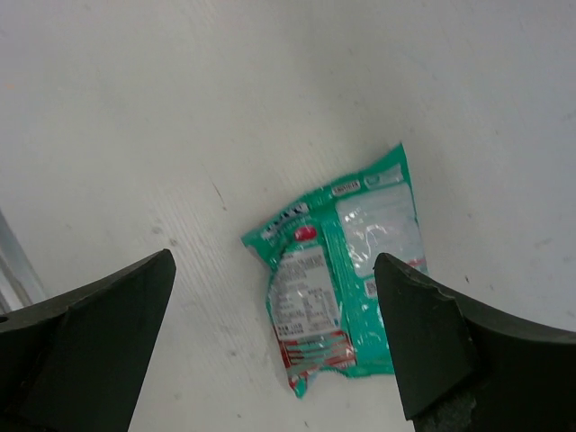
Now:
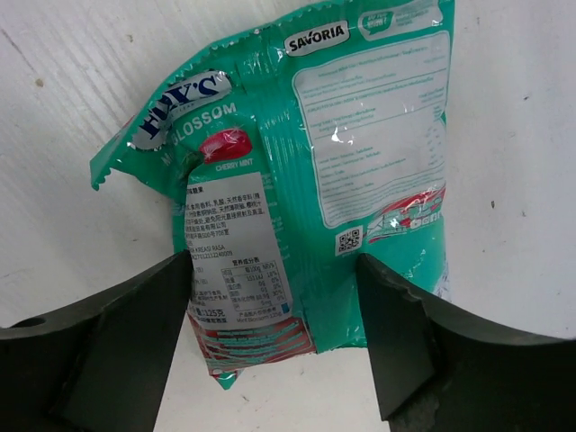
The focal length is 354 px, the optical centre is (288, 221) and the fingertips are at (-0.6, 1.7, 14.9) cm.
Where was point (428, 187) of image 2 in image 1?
[414, 257]
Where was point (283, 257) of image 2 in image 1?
[334, 289]
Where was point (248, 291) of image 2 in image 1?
[316, 309]
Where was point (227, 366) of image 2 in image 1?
[301, 370]
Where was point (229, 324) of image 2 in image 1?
[304, 333]
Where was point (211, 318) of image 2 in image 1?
[294, 330]
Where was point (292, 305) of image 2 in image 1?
[340, 321]
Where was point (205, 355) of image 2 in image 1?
[287, 367]
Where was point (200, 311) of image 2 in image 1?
[288, 328]
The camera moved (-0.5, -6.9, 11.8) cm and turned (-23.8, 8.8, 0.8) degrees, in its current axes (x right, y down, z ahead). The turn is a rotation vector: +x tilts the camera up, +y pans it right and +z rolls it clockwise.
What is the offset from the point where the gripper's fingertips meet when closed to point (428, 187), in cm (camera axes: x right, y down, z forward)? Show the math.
Match in image 1: (414, 257)
Lens distortion: small
Without the rotation = (414, 257) rotated by (23.8, -8.8, -0.8) degrees = (359, 106)
Disparity in y = 106 − 187 = -81 px
Pixels from centre = 106 − 221 = -115 px
Depth = (focal length × move down − pixels from centre × move ahead) ÷ disparity = (354 × (-6.9) − (-115) × 11.8) ÷ (-81) = (-2442.6 − (-1357)) ÷ (-81) = -1085.6 ÷ (-81) = 13.4 cm
Right of the camera = (x − centre x) × depth ÷ focal length = (428 − 288) × 13.4 ÷ 354 = 5.3 cm
Down from the camera = (y − centre y) × depth ÷ focal length = (187 − 221) × 13.4 ÷ 354 = -1.3 cm
From the fingertips = (right, down, depth) − fingertips = (5.3, -1.3, 13.4) − (-0.6, 1.7, 14.9) = (5.9, -3.0, -1.5) cm
Between the fingers? no
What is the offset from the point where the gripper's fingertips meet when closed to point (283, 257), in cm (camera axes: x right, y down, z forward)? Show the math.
Match in image 1: (334, 289)
Lens distortion: small
Without the rotation = (334, 289) rotated by (23.8, -8.8, -0.8) degrees = (279, 139)
Disparity in y = 139 − 257 = -118 px
Pixels from centre = 139 − 221 = -82 px
Depth = (focal length × move down − pixels from centre × move ahead) ÷ disparity = (354 × (-6.9) − (-82) × 11.8) ÷ (-118) = (-2442.6 − (-967.6)) ÷ (-118) = -1475 ÷ (-118) = 12.5 cm
Right of the camera = (x − centre x) × depth ÷ focal length = (283 − 288) × 12.5 ÷ 354 = -0.2 cm
Down from the camera = (y − centre y) × depth ÷ focal length = (257 − 221) × 12.5 ÷ 354 = 1.3 cm
From the fingertips = (right, down, depth) − fingertips = (-0.2, 1.3, 12.5) − (-0.6, 1.7, 14.9) = (0.4, -0.4, -2.4) cm
Between the fingers? no
